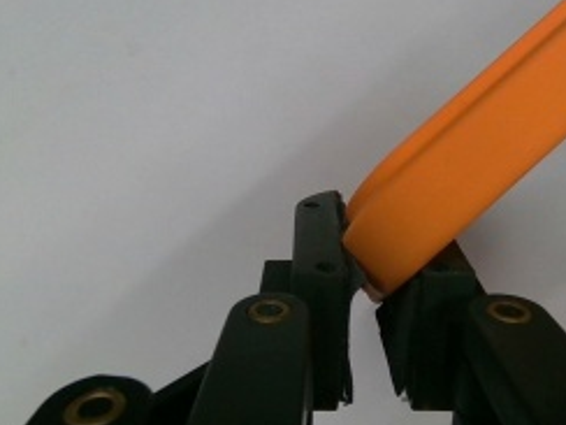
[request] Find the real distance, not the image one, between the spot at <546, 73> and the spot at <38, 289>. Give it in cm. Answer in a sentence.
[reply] The straight-line distance between the spot at <546, 73> and the spot at <38, 289> is 23.8 cm.
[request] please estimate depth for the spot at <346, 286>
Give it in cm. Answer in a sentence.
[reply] The camera is separated from the spot at <346, 286> by 8.5 cm.
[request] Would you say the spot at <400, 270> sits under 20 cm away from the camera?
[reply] yes
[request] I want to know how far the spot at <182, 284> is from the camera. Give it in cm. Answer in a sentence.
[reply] Seen from the camera, the spot at <182, 284> lies at a depth of 24.0 cm.
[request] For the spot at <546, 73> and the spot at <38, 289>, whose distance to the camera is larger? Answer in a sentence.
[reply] Between the spot at <546, 73> and the spot at <38, 289>, the greater distance from the camera belongs to the spot at <38, 289>.
